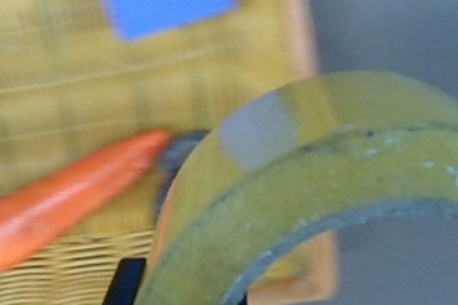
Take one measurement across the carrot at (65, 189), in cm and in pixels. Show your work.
Actual size: about 3.5 cm
Edge pixels: (55, 171), (82, 221)
Apparent size = sqrt((82 - 55)^2 + (221 - 171)^2) = 57 px
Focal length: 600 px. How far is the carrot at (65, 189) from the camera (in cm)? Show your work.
Depth = focal length * actual size / apparent size = 600 * 3.5 / 57 = 36.8 cm
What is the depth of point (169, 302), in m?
0.116
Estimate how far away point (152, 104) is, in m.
0.375
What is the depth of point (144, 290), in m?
0.116
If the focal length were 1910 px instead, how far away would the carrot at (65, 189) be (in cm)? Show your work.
Depth = focal length * actual size / apparent size = 1910 * 3.5 / 57 = 117.3 cm
